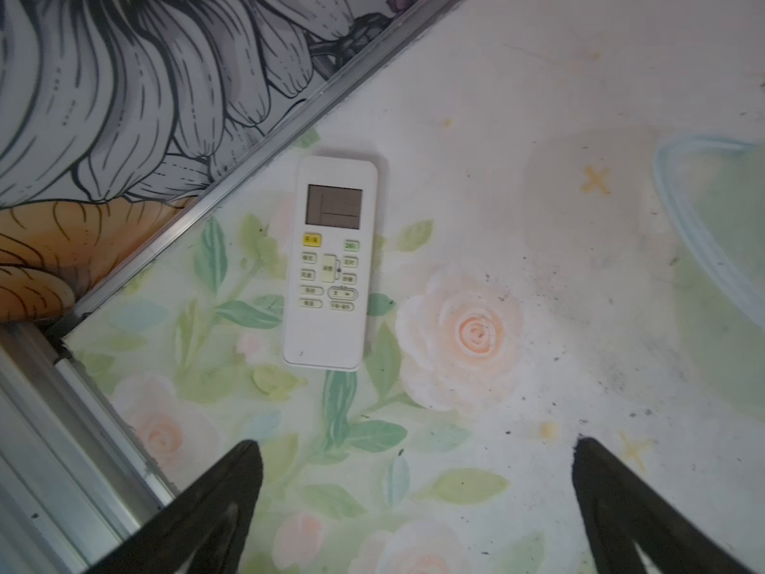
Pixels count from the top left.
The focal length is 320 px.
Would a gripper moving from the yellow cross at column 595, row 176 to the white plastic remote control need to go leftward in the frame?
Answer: yes
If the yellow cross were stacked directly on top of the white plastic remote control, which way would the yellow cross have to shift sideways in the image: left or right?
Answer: left
